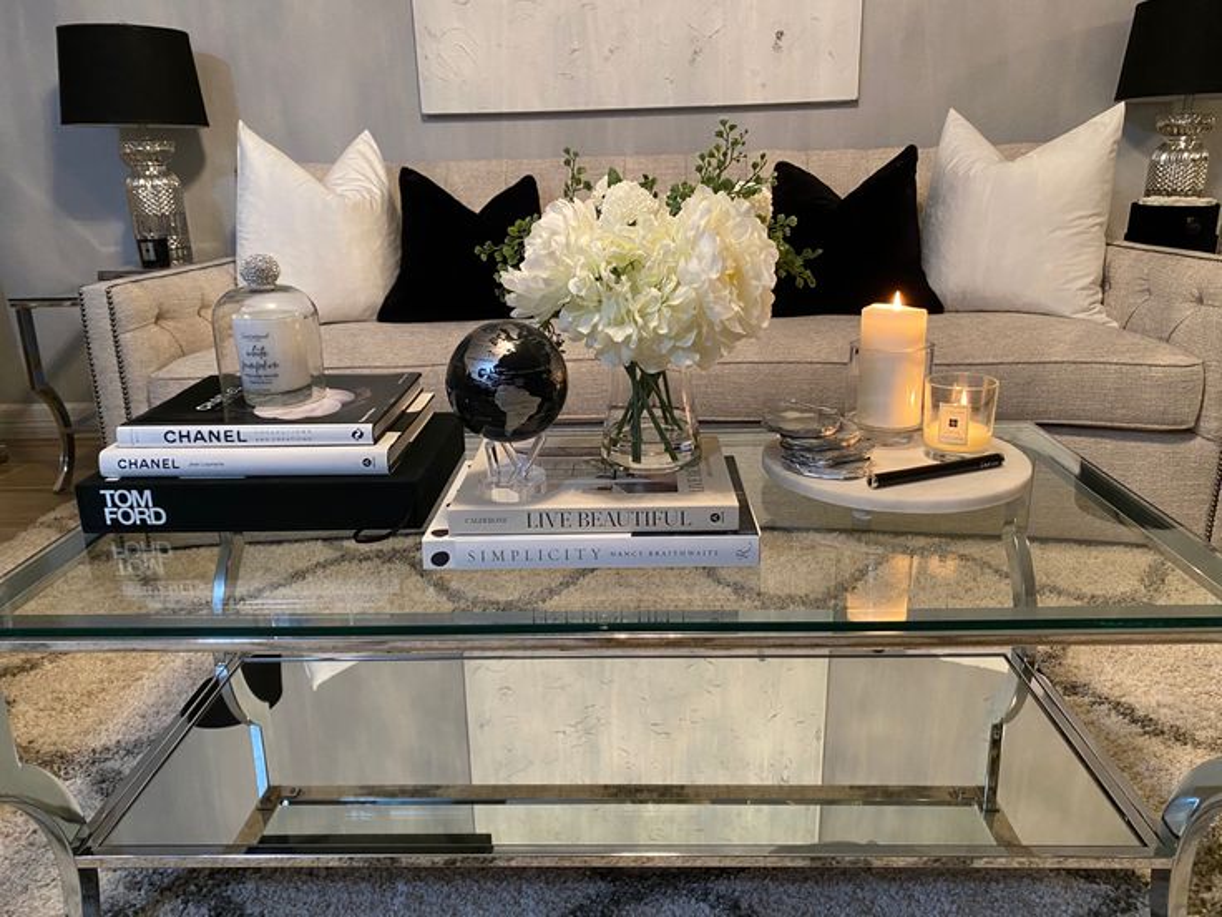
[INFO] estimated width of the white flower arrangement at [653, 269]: 0.28 metres
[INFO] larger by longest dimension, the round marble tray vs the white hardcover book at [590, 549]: the white hardcover book
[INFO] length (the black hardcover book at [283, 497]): 0.38 metres
